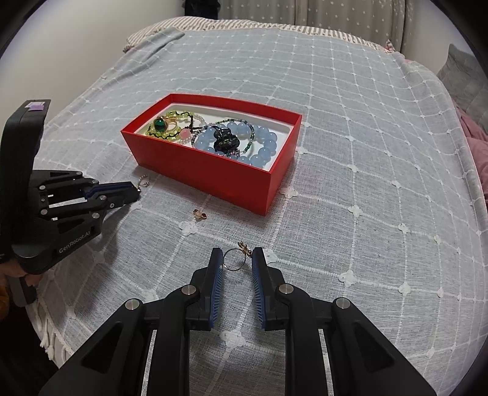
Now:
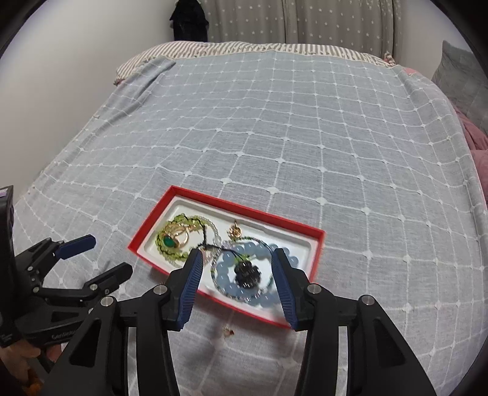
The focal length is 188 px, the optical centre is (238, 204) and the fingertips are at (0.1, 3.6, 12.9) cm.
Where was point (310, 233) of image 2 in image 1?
[289, 120]
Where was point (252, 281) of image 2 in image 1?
[230, 145]
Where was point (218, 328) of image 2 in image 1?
[190, 211]
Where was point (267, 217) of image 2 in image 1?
[251, 107]
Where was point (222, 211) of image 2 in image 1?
[210, 107]
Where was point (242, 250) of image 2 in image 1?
[224, 127]
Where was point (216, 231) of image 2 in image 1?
[202, 120]
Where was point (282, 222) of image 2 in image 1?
[264, 110]
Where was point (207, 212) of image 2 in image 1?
[197, 111]
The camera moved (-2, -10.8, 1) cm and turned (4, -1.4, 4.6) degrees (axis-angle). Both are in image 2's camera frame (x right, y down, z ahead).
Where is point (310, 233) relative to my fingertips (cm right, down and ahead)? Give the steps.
In image 1: (289, 120)
Lens distortion: too large to triangulate
Estimated depth ≈ 17.1 cm
Right of the camera ≈ 6.9 cm
Down from the camera ≈ 2.8 cm
Offset = (right, down, depth) − fingertips = (6.9, 2.8, 17.1) − (0.1, 3.6, 12.9) = (6.8, -0.8, 4.2) cm
Between the fingers? no
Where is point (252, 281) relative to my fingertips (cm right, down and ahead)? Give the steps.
In image 1: (230, 145)
Lens distortion: small
Corrected for the turn = (230, 145) rotated by (-4, 1.4, -4.6) degrees = (231, 160)
Shift in y = 160 − 281 = -121 px
Pixels from centre = 160 − 204 = -44 px
Depth = (focal length × move down − pixels from centre × move ahead) ÷ shift = (188 × (-10.8) − (-44) × 1) ÷ (-121) = (-2030.4 − (-44)) ÷ (-121) = -1986.4 ÷ (-121) = 16.4 cm
Right of the camera ≈ 1.3 cm
Down from the camera ≈ 7.1 cm
Offset = (right, down, depth) − fingertips = (1.3, 7.1, 16.4) − (0.1, 3.6, 12.9) = (1.2, 3.5, 3.5) cm
Between the fingers? no
